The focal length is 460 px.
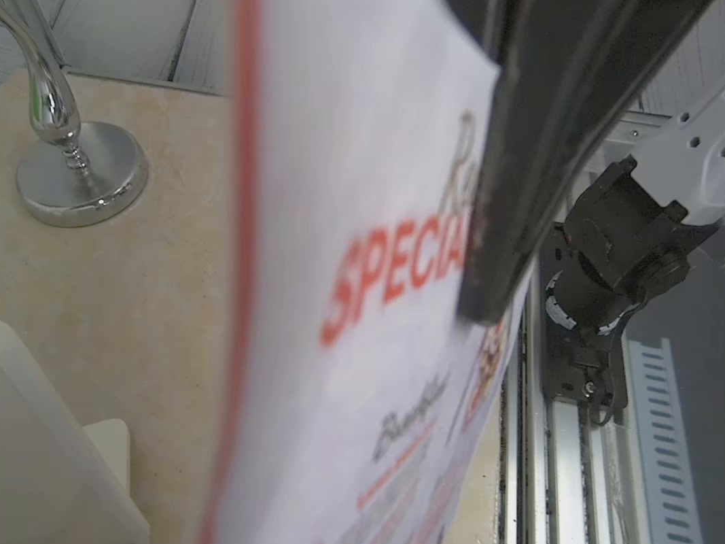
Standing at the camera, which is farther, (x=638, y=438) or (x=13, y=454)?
(x=638, y=438)

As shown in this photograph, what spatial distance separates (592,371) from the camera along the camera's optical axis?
1.401ft

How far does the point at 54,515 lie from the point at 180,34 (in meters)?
0.613

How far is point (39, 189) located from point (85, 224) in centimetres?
6.4

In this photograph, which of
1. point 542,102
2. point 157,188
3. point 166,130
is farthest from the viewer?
point 166,130

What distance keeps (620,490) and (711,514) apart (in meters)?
0.068

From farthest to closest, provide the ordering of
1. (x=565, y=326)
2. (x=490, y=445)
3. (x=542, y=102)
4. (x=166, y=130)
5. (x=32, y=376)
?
(x=166, y=130) → (x=565, y=326) → (x=490, y=445) → (x=32, y=376) → (x=542, y=102)

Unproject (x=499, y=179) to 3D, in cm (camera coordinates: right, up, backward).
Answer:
(1.9, 1.2, -7.0)

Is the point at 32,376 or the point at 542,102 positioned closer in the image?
the point at 542,102

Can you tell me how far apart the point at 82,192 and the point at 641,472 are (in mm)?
594

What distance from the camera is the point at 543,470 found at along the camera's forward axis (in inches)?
15.24

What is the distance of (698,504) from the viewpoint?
38.5cm

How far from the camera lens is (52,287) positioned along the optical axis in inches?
16.95

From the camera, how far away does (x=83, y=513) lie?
10.32 inches

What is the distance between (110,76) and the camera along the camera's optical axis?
636 millimetres

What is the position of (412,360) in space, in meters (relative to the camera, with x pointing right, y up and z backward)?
(0.007, -0.012, -0.066)

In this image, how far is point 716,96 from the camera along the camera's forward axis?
0.319 m

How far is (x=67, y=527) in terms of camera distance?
0.262m

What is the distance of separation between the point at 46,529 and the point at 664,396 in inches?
19.87

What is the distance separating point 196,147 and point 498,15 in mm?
564

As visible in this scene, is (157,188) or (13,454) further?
(157,188)

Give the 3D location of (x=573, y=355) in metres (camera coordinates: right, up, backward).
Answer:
(0.185, -0.072, -0.431)

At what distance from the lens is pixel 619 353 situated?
0.444m
